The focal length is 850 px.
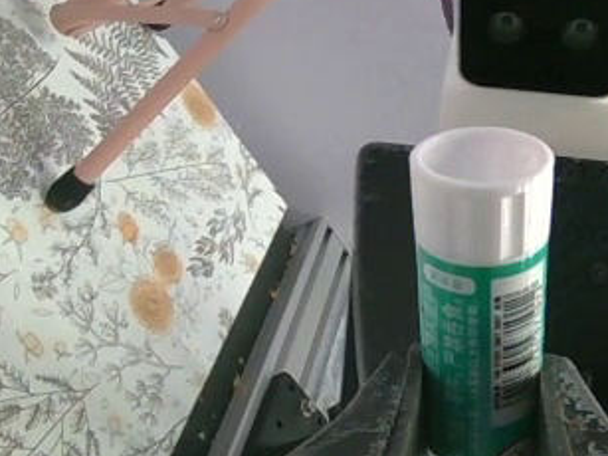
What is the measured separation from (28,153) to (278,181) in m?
0.301

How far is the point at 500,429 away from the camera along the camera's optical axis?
0.122m

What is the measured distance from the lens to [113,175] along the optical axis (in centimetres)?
63.1

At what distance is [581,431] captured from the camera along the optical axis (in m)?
0.099

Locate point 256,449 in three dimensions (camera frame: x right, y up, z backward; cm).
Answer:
(-3.1, -15.6, -61.7)

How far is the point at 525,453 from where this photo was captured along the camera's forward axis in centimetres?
12.6

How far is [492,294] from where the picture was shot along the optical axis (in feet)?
0.365

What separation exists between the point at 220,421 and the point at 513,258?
53.8 centimetres

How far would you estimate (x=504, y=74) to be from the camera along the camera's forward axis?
0.693ft

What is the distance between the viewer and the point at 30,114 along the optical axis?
58.8cm

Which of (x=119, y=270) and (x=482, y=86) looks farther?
(x=119, y=270)

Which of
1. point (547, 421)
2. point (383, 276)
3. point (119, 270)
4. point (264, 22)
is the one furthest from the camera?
point (264, 22)

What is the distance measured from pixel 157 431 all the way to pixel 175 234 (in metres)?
0.156

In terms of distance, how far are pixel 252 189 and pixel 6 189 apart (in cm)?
26.4

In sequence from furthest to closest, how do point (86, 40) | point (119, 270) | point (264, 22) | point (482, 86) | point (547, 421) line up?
point (264, 22), point (86, 40), point (119, 270), point (482, 86), point (547, 421)

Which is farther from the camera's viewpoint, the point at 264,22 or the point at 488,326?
the point at 264,22

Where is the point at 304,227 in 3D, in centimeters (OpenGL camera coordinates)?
(0.4, 0.0, -84.8)

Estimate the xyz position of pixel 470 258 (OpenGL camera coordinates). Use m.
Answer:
(0.022, -0.004, -0.109)

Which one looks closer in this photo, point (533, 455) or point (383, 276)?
point (533, 455)

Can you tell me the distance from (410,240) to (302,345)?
0.555 metres

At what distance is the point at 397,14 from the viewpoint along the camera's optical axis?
0.743m

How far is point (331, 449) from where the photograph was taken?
9.8 centimetres
